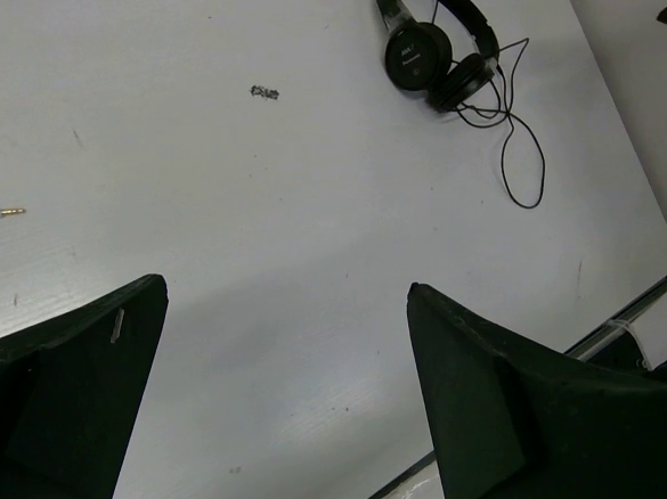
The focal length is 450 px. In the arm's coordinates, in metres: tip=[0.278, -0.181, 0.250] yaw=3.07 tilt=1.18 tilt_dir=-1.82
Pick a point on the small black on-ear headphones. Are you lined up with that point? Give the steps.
Small black on-ear headphones: at (420, 63)
Going straight down, the gripper lands at: (176, 328)
Gap right in the picture ~ 0.216 m
Gap up in the picture ~ 0.275 m
Picture right, in the arm's axes = (cos(yaw), sin(yaw)) = (cos(3.07), sin(3.07)) = (-0.997, 0.072)
Picture up, in the arm's axes = (-sin(yaw), cos(yaw)) = (-0.072, -0.997)
Move = gap right * picture right + gap up * picture up = 0.216 * (-0.997, 0.072) + 0.275 * (-0.072, -0.997) = (-0.235, -0.259) m
Goal = tip + move = (0.278, -0.181) + (-0.235, -0.259) = (0.043, -0.440) m
Length of the move = sqrt((-0.235)**2 + (-0.259)**2) = 0.350 m
Lined up (within 0.02 m)? 0.350 >= 0.02, so no
